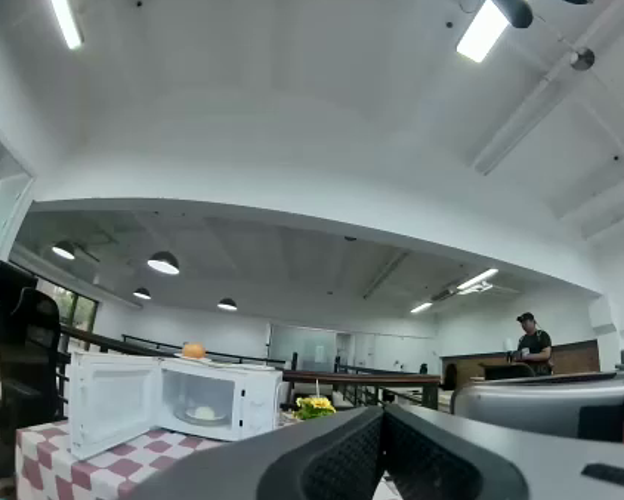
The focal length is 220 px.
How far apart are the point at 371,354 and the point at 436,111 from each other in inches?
189.13

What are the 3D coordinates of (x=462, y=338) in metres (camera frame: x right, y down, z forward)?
(3.454, 2.022, 4.132)

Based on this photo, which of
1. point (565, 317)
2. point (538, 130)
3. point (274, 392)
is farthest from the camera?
point (565, 317)

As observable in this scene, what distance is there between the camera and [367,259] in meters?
4.14

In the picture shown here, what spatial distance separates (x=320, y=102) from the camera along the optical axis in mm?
2515

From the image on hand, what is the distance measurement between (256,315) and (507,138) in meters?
5.91

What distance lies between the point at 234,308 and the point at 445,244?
5.13 m

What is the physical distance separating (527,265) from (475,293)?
3.10m

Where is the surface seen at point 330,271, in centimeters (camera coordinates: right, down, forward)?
(38.7, 45.7, 482.1)

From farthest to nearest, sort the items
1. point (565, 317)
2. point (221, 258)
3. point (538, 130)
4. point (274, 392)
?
point (221, 258)
point (565, 317)
point (538, 130)
point (274, 392)

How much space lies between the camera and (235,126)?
2.40 m

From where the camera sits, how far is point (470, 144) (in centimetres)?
215.2

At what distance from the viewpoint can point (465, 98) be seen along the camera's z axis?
5.861 ft

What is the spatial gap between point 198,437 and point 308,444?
2.934 ft

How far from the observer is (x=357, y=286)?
204.24 inches

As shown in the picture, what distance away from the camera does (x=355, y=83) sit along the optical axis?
6.890 feet

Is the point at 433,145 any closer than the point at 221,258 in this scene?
Yes

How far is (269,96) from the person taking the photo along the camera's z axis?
262.5 cm

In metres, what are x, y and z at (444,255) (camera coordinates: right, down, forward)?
(1.274, 0.016, 1.925)

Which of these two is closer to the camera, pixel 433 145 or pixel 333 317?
pixel 433 145

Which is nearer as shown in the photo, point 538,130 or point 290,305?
point 538,130

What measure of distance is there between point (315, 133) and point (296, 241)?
2129 mm

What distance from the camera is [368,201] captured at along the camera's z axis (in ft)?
6.46
